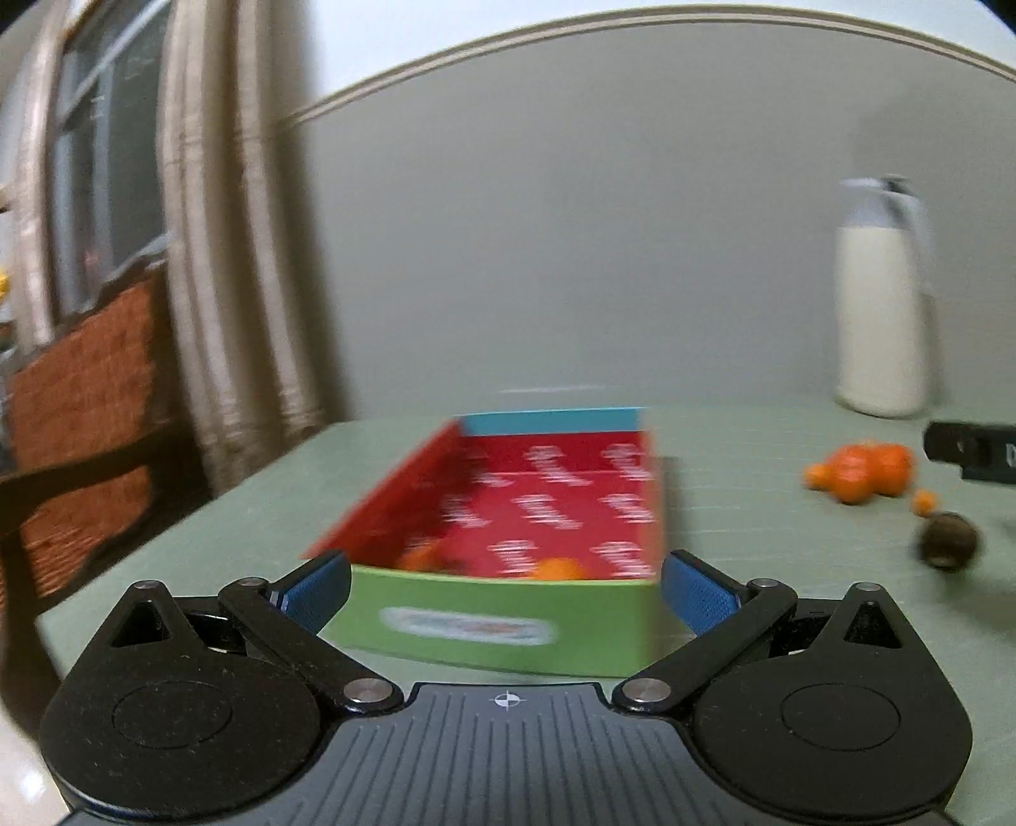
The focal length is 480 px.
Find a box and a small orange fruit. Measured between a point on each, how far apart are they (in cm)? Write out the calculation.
Box: pixel (506, 492), depth ≈ 40.6 cm
Small orange fruit: pixel (566, 566), depth ≈ 23.4 cm
Difference across the image ≈ 3.6 cm
Depth difference = 40.6 - 23.4 = 17.2 cm
Straight-line distance = sqrt(difference across the image^2 + depth difference^2) = sqrt(3.6^2 + 17.2^2) = 17.6 cm
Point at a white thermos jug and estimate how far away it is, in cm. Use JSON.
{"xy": [883, 250], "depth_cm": 35.9}
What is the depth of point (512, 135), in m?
0.56
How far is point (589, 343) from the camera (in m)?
0.64
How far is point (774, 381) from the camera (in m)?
0.57
